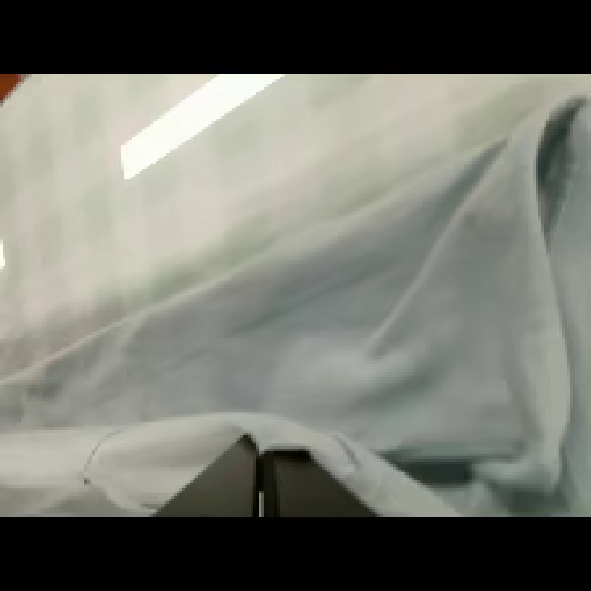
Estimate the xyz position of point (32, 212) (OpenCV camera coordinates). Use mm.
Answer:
(-203, -106, 550)

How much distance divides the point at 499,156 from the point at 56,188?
1.254ft

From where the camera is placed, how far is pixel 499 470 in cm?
25.9

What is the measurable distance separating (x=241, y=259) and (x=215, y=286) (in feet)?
0.077

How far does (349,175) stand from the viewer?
0.324 m

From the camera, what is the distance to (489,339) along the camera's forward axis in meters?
0.269

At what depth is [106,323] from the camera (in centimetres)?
47.1

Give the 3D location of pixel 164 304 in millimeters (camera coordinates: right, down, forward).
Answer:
(-61, -16, 406)

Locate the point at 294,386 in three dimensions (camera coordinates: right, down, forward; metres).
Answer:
(0.021, 0.032, 0.337)

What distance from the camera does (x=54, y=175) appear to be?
1.724ft

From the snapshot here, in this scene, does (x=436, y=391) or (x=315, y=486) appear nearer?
(x=315, y=486)

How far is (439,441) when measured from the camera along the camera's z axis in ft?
0.908

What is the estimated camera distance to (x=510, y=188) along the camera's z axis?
262 millimetres

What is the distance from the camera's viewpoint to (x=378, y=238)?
0.301 meters

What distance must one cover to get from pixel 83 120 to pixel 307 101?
23.2cm

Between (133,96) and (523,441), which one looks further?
(133,96)

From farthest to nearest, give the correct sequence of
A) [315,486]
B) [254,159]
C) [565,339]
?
[254,159]
[565,339]
[315,486]

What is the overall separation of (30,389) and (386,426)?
1.128 feet

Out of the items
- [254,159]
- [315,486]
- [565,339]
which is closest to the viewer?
[315,486]

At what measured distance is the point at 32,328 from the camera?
1.799 ft

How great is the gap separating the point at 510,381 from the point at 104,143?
1.175ft

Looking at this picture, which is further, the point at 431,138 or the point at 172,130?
the point at 172,130

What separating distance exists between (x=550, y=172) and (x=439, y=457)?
0.132 meters
